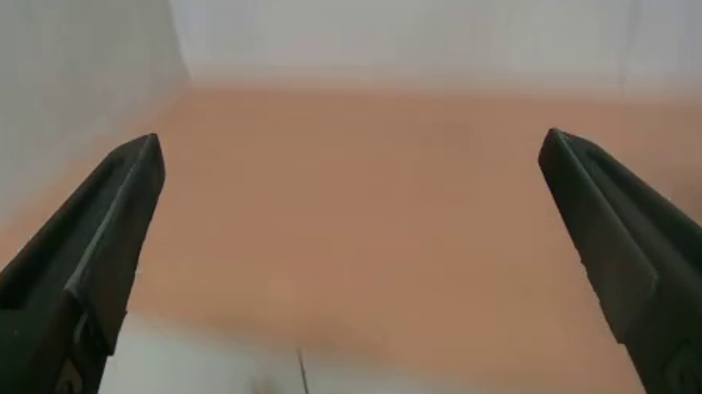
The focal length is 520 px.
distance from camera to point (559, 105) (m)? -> 0.691 m
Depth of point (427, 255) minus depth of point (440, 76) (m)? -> -0.307 m
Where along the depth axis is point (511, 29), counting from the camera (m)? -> 0.804 m
